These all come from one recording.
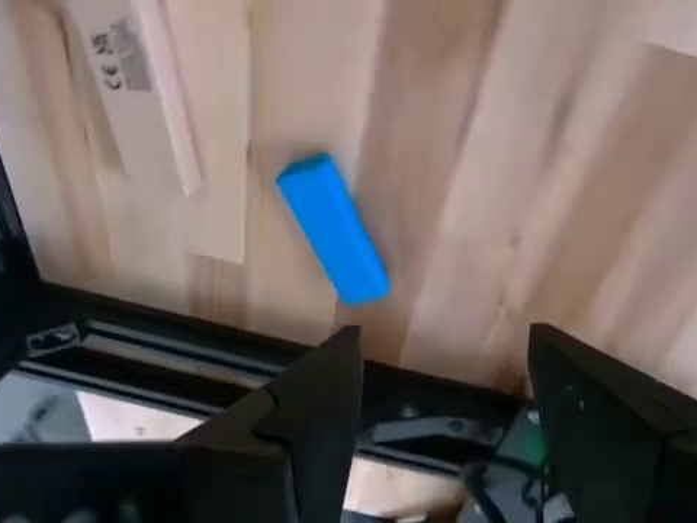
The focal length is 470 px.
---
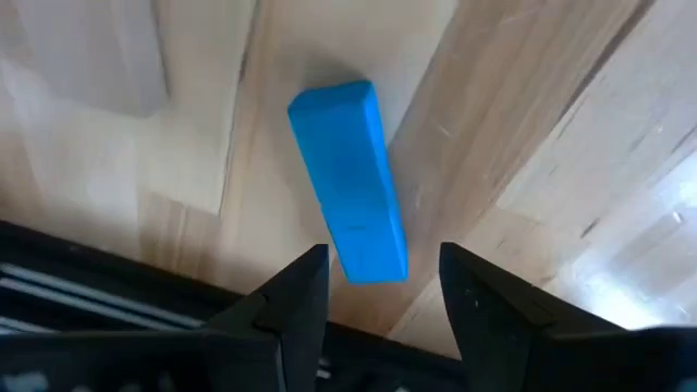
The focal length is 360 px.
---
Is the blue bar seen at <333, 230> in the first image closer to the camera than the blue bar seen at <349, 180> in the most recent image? no
